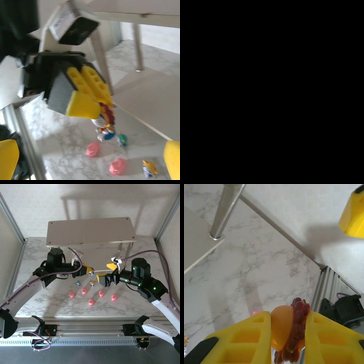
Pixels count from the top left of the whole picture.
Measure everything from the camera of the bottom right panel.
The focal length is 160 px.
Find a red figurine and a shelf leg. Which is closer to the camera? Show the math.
Red figurine: pixel (287, 334), depth ≈ 8.1 cm
Shelf leg: pixel (227, 207), depth ≈ 33.3 cm
Compare the depths: 8.1 < 33.3
Closer to the camera: red figurine
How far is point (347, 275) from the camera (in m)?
0.779
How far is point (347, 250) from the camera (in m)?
0.705
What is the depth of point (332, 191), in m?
0.591
